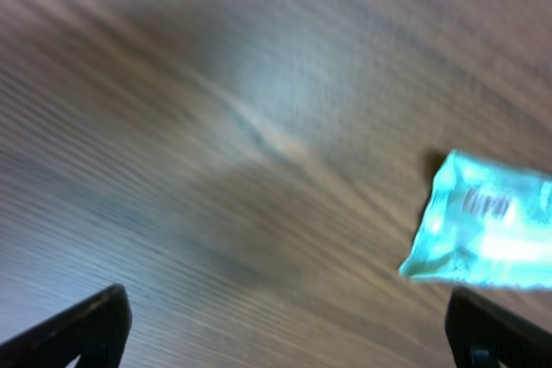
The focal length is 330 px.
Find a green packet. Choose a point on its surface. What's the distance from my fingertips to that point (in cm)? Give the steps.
Where the fingertips would meet: pixel (285, 304), depth: about 9.5 cm
Green packet: pixel (517, 223), depth: about 21.5 cm
Forward = object depth - fingertip depth = 21.5 - 9.5 = 12.0 cm
Right of the fingertips: about 15.2 cm
Down from the fingertips: about -0.8 cm
Total distance = sqrt(forward^2 + right^2 + down^2) = sqrt(12.0^2 + 15.2^2 + (-0.8)^2) = 19.4 cm
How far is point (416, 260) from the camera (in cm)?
21.9
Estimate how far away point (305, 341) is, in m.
0.216
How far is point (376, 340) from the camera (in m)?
0.230
